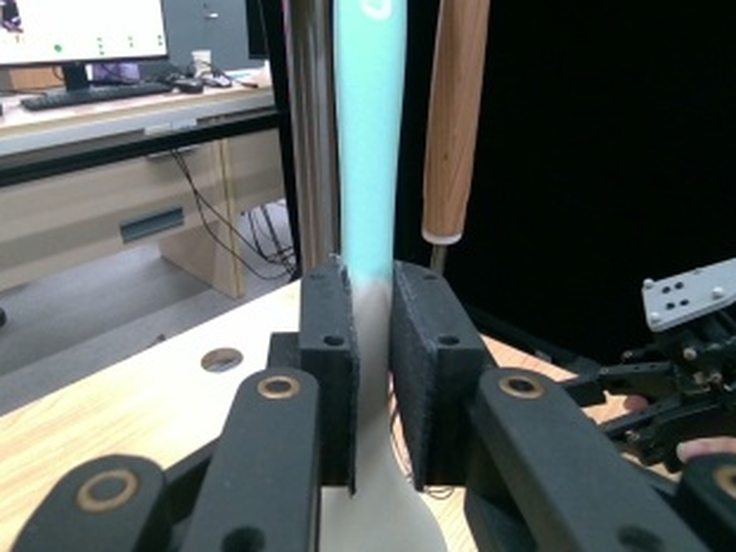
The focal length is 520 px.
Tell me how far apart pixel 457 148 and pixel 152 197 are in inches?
59.29

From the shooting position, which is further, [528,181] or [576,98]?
[528,181]

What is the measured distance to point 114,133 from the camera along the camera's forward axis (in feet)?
4.436

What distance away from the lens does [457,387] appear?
8.0 centimetres

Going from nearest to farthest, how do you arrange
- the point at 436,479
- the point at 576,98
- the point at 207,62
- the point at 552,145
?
the point at 436,479, the point at 576,98, the point at 552,145, the point at 207,62

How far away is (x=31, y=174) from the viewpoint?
0.977 meters

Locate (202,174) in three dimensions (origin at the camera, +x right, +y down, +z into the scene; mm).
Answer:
(-535, -328, 1609)

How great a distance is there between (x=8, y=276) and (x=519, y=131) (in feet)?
4.352

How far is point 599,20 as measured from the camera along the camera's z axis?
0.927 meters

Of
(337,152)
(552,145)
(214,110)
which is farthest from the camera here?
(214,110)

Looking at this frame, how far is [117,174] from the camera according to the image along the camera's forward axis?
1415mm

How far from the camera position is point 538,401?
71mm

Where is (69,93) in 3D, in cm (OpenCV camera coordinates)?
(-93.7, -57.4, 152.1)

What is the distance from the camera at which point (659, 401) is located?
0.345m

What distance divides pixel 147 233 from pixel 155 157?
0.772ft

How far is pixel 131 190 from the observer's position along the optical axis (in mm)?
1461

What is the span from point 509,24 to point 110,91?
1.197 metres

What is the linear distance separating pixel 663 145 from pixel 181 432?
91.0 centimetres

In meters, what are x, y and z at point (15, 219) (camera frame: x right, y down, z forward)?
(-0.925, -0.150, 1.254)

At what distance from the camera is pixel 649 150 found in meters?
0.958

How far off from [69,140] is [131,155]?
27.0 cm
